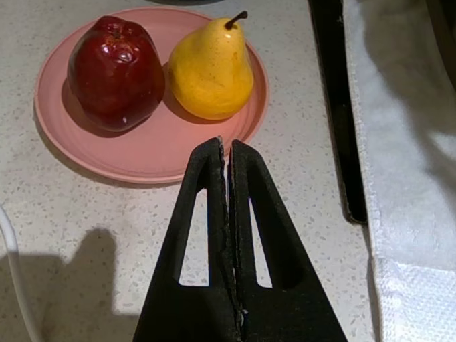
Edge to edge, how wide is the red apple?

71 mm.

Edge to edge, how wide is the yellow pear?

64 mm.

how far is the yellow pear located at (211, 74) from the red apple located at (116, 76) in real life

73 mm.

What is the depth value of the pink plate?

358 mm.

